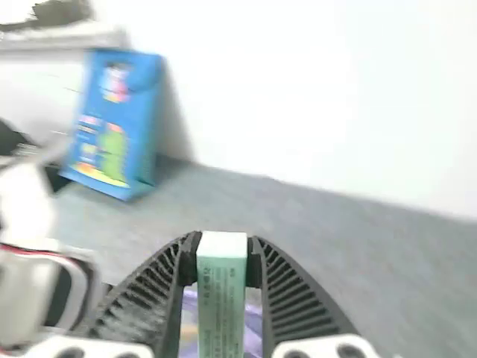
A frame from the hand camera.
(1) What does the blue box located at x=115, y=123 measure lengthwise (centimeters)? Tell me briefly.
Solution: Around 27.6 cm long.
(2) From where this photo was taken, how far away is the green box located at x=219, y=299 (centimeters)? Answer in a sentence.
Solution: The depth is 12.0 cm.
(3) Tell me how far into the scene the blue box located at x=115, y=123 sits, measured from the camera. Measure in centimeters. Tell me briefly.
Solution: Estimated at 65.6 cm.
